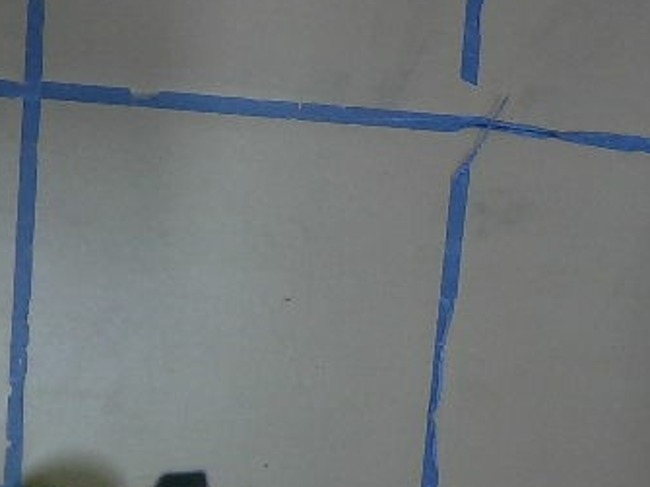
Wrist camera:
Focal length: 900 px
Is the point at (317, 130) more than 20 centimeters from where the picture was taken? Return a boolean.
true
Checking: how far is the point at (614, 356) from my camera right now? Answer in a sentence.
The point at (614, 356) lies at roughly 51.5 centimeters from the camera.
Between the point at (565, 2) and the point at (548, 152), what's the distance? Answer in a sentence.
The actual distance between the point at (565, 2) and the point at (548, 152) is close to 8.4 centimeters.
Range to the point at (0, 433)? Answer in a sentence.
The estimated depth of the point at (0, 433) from the camera is 54.9 centimeters.
